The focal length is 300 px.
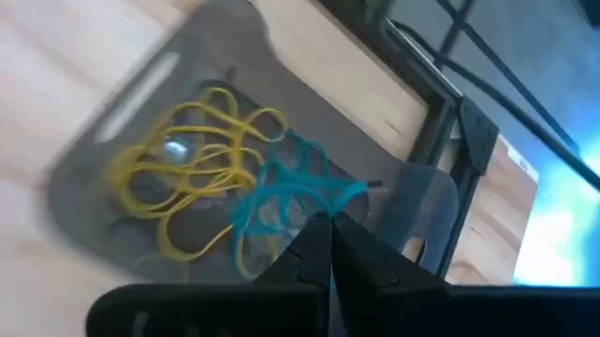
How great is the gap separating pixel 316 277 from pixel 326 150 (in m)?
0.21

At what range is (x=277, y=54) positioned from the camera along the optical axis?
0.25 meters

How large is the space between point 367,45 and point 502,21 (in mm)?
2095

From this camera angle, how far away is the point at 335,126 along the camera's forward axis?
10.58 inches

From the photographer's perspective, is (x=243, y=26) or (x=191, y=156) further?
(x=243, y=26)

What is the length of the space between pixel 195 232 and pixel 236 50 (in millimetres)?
143

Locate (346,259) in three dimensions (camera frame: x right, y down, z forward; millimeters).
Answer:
(12, 23, 80)

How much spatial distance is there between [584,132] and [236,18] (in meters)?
2.77

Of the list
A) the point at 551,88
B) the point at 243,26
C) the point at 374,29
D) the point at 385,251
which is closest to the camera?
the point at 385,251

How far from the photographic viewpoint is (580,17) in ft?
7.41

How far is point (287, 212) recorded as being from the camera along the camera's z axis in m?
0.24

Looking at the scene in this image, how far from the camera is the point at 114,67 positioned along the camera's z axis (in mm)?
202

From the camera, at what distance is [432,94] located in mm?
308

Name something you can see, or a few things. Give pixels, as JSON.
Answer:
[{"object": "teal rubber band", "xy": [285, 202]}]

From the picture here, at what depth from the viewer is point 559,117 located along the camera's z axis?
2001 mm

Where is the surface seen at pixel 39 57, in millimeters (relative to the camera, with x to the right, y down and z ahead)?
(-161, -70, 186)

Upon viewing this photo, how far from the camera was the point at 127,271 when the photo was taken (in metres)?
0.19

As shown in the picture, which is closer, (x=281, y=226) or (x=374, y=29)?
(x=281, y=226)
